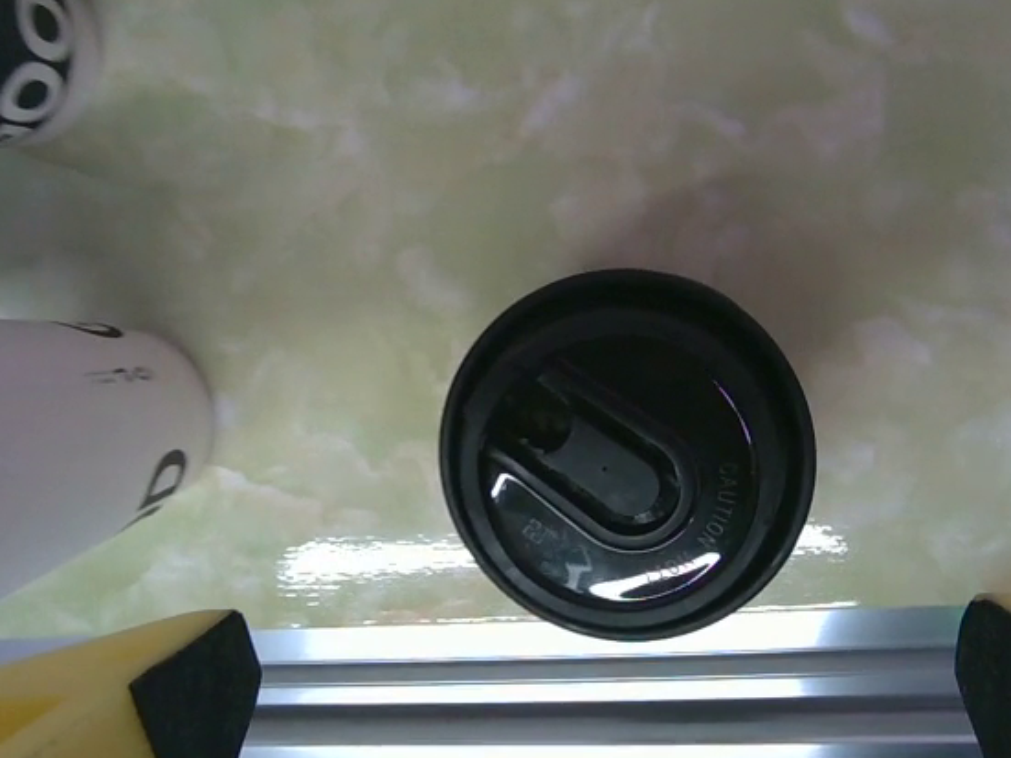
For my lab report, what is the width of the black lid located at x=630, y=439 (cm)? Around 8 centimeters, I'd say.
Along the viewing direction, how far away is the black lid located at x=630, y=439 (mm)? 155 millimeters.
